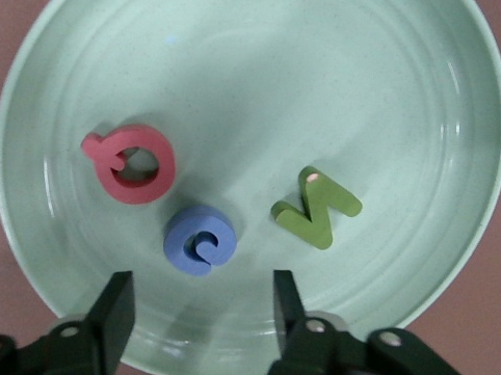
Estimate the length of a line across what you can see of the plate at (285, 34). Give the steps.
Physical size ≈ 19.0 cm
Edge pixels: (7, 231), (493, 38)
Size in the image = √((493 - 7)² + (231 - 38)²) = 523 px
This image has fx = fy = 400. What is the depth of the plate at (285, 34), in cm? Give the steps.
Depth = focal length × physical size / size in the image = 400 × 19.0 / 523 = 14.5 cm
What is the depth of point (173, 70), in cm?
15.8
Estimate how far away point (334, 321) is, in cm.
11.7
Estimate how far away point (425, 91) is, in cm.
17.0
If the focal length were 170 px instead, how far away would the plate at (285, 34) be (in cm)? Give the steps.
Depth = focal length × physical size / size in the image = 170 × 19.0 / 523 = 6.2 cm
